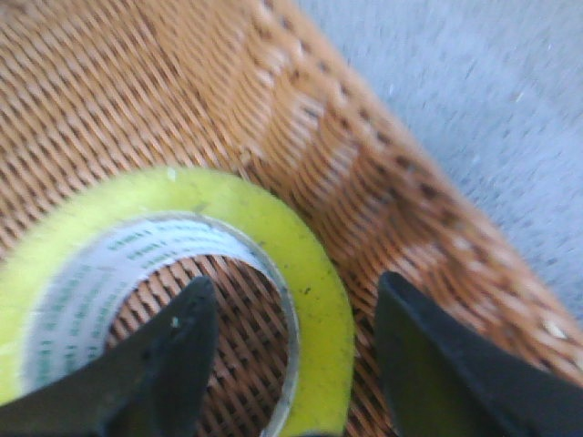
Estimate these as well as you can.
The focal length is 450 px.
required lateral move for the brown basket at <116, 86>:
left
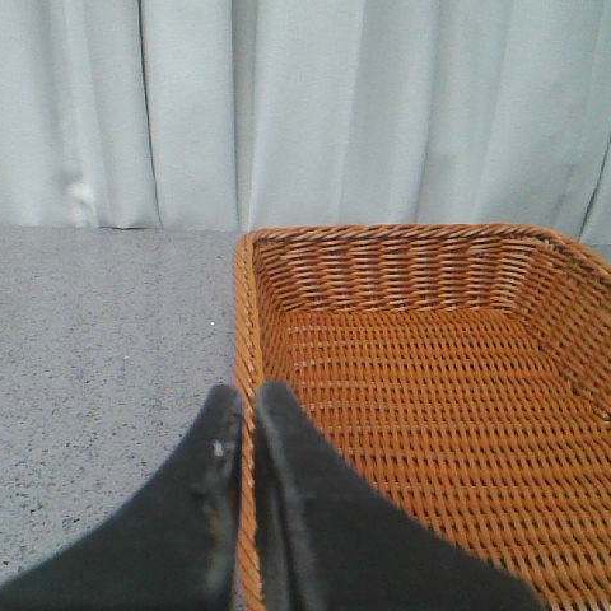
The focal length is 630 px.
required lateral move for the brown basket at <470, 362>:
right
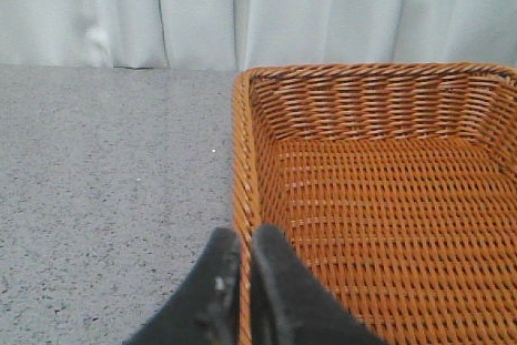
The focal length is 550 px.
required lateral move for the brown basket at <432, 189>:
right
